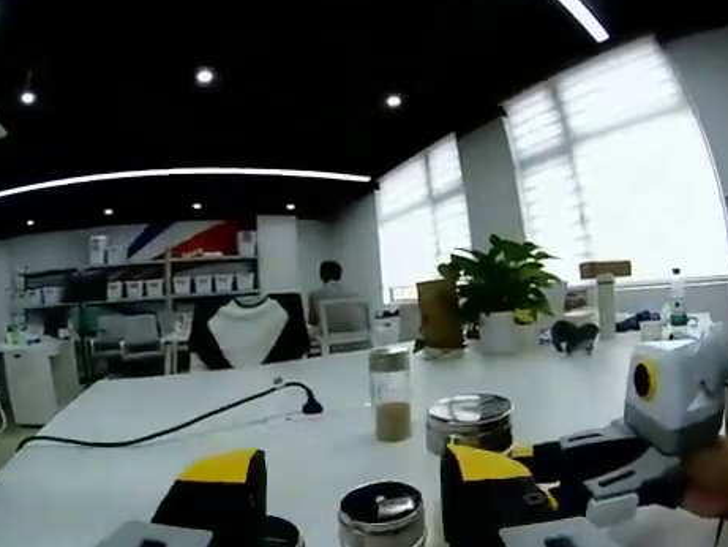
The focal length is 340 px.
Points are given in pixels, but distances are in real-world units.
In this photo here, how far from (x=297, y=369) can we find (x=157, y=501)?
2.461 ft

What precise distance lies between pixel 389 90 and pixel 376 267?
2454 millimetres

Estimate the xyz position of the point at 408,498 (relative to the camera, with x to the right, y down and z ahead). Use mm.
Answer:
(23, 111, 136)

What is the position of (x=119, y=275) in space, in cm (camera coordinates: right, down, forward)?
(-372.9, -5.7, 407.5)

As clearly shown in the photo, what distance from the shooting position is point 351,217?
527.0cm

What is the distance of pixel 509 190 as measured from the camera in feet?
8.742

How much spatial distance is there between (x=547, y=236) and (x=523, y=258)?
1.776 metres

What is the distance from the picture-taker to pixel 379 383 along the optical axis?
16.17 inches

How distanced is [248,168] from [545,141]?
304.4 cm

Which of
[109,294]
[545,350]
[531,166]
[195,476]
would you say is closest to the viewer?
[195,476]

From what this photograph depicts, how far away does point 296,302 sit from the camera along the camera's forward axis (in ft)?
4.129

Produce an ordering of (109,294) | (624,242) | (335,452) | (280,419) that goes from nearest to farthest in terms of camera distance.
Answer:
(335,452) < (280,419) < (624,242) < (109,294)

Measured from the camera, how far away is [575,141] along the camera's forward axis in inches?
81.18

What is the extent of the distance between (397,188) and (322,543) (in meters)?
4.274

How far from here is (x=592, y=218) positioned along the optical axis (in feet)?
6.597

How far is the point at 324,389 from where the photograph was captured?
0.704 metres

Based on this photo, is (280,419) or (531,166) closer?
(280,419)

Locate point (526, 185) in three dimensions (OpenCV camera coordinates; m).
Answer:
(1.389, -0.776, 2.545)

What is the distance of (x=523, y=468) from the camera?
0.076 m

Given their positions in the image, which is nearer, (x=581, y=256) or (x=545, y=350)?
(x=545, y=350)

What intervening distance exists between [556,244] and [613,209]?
0.581m

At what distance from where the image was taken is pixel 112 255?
4.025 m

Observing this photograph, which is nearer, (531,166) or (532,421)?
(532,421)
